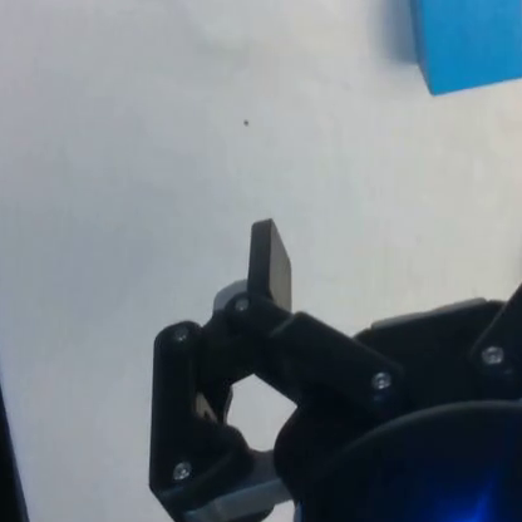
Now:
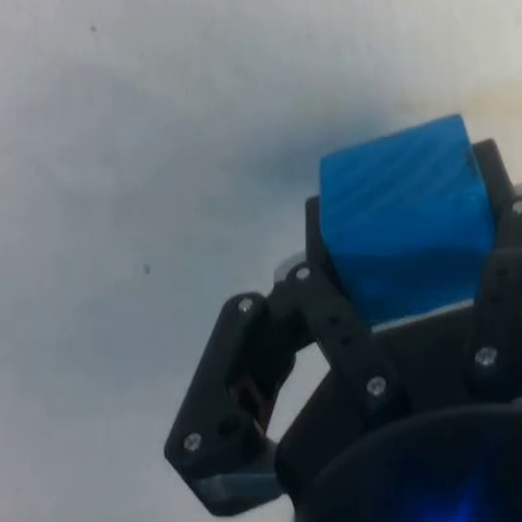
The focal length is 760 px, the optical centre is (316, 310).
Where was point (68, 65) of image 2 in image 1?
out of view
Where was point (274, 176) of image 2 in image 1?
[366, 49]
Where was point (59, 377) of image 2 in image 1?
[149, 225]
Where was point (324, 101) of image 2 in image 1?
out of view
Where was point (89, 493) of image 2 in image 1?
[146, 349]
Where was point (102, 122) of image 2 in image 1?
out of view
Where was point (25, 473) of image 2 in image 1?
[94, 324]
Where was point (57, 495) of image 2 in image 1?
[117, 348]
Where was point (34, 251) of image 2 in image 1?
[159, 100]
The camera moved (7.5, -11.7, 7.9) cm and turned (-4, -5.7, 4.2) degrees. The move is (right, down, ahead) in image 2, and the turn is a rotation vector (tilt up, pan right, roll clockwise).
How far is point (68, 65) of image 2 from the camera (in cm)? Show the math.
In image 1: out of view, so can't triangulate
Depth ≈ 29.6 cm
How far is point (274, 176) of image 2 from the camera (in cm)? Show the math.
In image 1: (366, 49)
Lens distortion: small
Without the rotation = (366, 49) rotated by (4, 5.7, -4.2) degrees = (423, -21)
Disparity in y = -21 - 176 = -197 px
Pixels from centre = -21 - 310 = -331 px
Depth = (focal length * move down - pixels from centre * move ahead) / disparity = (760 * (-11.7) - (-331) * 7.9) / (-197) = (-8892 - (-2614.9)) / (-197) = -6277.1 / (-197) = 31.9 cm
